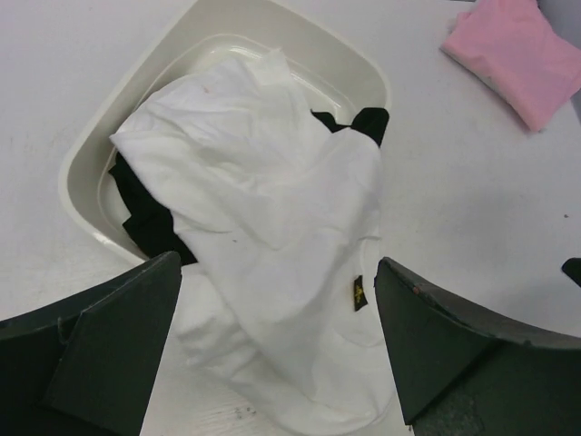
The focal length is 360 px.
Need to know the nearer one: the black cloth near (x=145, y=218) or the tub near (x=318, y=45). Tell me briefly. The black cloth.
Estimate depth: the spot at (x=251, y=14). Answer in a sentence. That's 481 mm.
How far from the camera would you say the spot at (x=528, y=139) is? Tell me briefly. Close to 600 mm.
camera-to-spot at (x=399, y=18) minus camera-to-spot at (x=103, y=174)? Tell me briefly. Around 201 mm, I think.
quick check: the spot at (x=64, y=140) or the spot at (x=262, y=285) closer to cam? Answer in a sentence. The spot at (x=262, y=285) sits closer.
